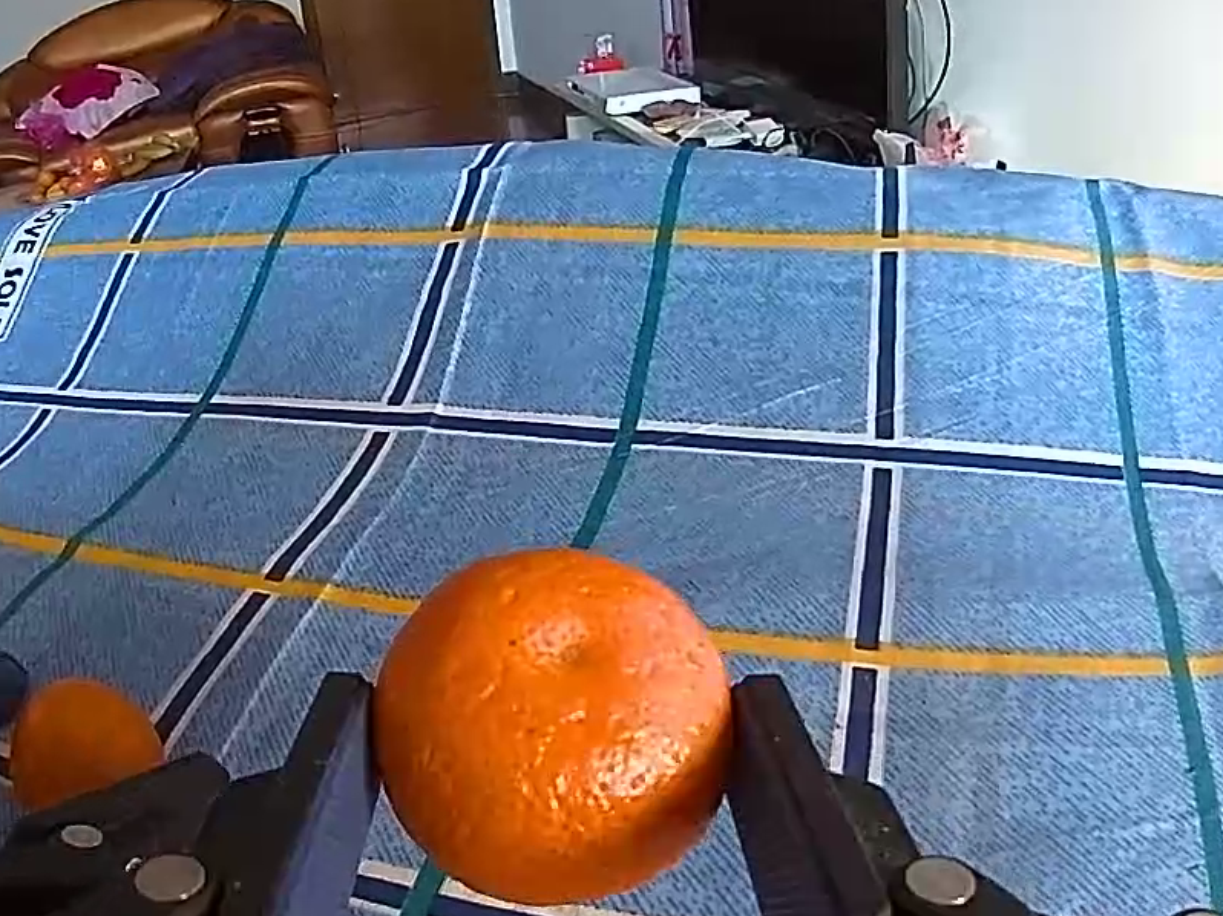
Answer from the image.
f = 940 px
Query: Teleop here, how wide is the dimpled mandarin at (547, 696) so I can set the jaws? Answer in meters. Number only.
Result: 0.042
